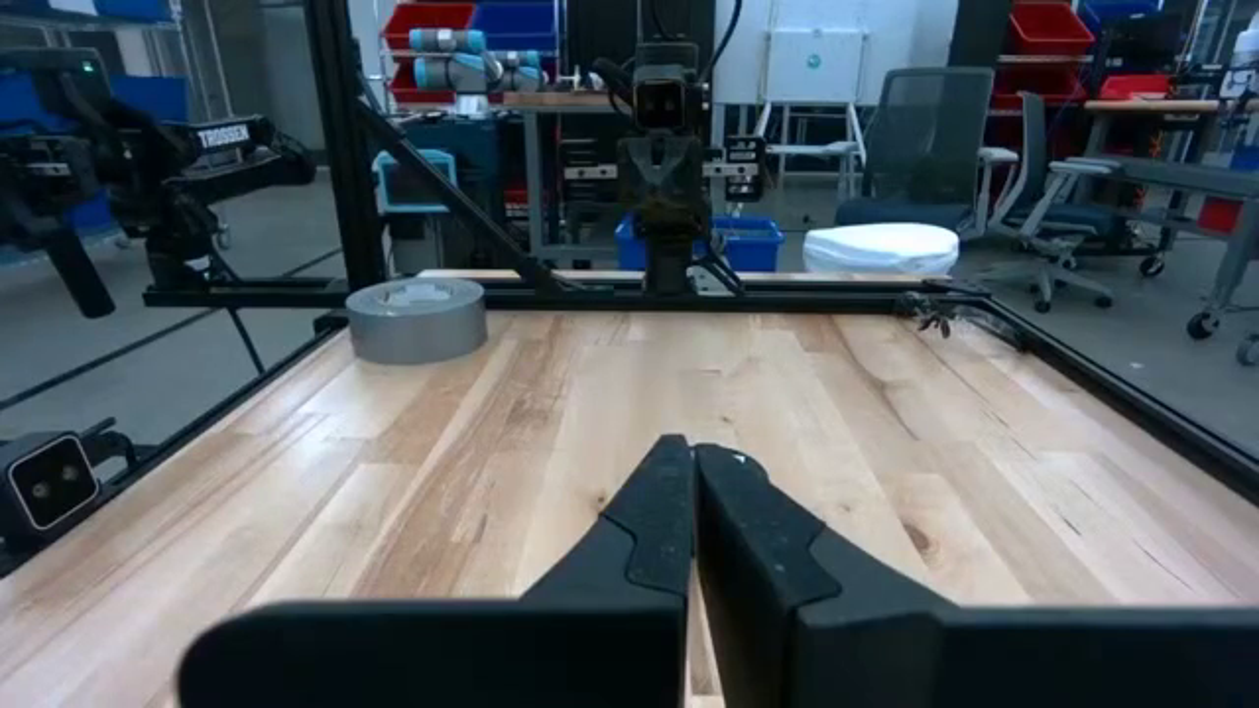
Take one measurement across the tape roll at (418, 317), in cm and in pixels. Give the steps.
Physical span: about 12.4 cm
Opposite edges: (351, 328), (484, 313)
Span in pixels = sqrt((484 - 351)^2 + (328 - 313)^2) = 134 px
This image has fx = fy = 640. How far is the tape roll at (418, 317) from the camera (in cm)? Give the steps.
Depth = focal length * physical span / span in pixels = 640 * 12.4 / 134 = 59.2 cm
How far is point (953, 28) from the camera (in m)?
3.928
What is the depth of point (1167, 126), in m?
3.325
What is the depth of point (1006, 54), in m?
3.922
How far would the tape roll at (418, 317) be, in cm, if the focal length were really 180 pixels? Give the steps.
Depth = focal length * physical span / span in pixels = 180 * 12.4 / 134 = 16.7 cm
